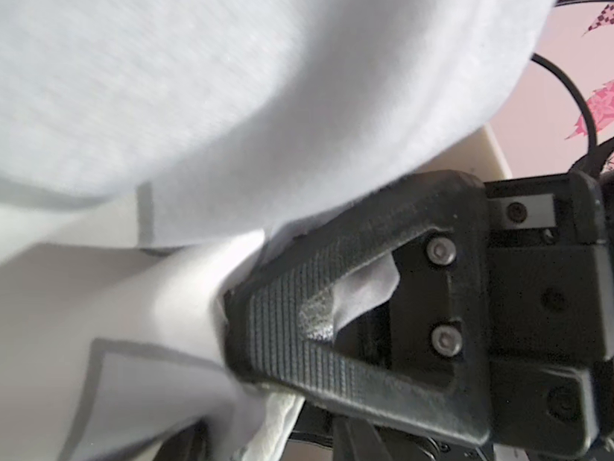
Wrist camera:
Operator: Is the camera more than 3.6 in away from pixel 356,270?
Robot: Yes
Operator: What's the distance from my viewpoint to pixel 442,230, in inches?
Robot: Depth: 5.5 in.
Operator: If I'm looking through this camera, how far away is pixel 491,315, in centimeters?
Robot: It's about 15.1 cm away.
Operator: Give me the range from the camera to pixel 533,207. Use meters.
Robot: Pixel 533,207 sits about 0.151 m away.
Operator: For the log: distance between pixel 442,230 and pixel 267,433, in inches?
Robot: Somewhere around 2.6 in.
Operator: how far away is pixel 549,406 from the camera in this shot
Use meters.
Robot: It's roughly 0.138 m from the lens.
